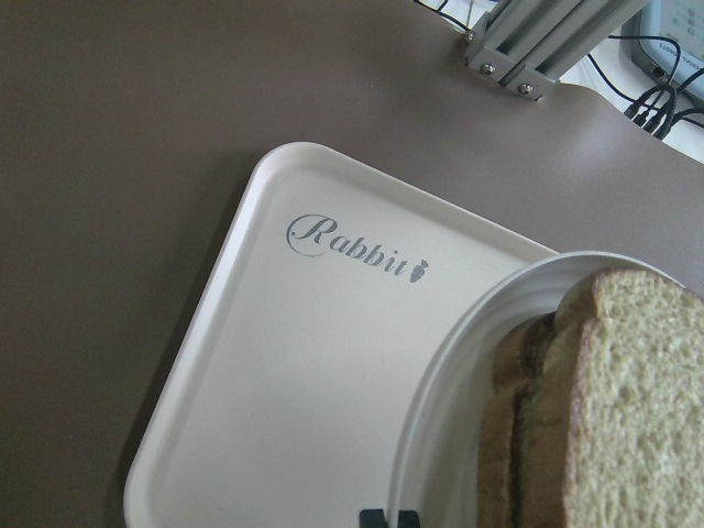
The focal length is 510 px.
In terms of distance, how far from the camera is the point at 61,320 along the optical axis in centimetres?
23.6

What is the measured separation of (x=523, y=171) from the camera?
1.198ft

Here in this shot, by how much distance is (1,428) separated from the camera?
217mm

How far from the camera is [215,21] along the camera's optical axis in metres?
0.31

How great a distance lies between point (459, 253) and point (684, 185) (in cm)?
24.0

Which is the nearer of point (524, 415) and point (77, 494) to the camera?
point (524, 415)

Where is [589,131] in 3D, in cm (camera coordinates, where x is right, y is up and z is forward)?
(18.5, 10.6, 40.1)

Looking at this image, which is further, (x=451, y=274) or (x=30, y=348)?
(x=451, y=274)

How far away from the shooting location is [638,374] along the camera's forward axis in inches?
5.62

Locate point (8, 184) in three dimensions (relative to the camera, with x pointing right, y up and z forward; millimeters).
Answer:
(-165, 40, 245)

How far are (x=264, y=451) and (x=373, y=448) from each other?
58 mm

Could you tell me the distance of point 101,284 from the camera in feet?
0.81

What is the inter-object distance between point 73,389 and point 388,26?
11.76 inches

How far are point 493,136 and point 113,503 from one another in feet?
1.04

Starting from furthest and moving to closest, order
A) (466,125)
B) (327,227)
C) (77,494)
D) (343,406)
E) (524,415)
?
(466,125)
(327,227)
(343,406)
(77,494)
(524,415)

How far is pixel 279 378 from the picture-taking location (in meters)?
0.26

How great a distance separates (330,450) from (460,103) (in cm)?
24.8

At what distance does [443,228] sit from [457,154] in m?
0.06

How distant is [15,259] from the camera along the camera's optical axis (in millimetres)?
237

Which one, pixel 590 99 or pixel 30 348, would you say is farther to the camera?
pixel 590 99

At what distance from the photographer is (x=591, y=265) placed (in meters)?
0.20

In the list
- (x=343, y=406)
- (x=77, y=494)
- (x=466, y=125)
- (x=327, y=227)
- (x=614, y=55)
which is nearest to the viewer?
(x=77, y=494)

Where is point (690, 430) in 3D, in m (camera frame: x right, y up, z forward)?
(0.094, -0.046, 0.142)
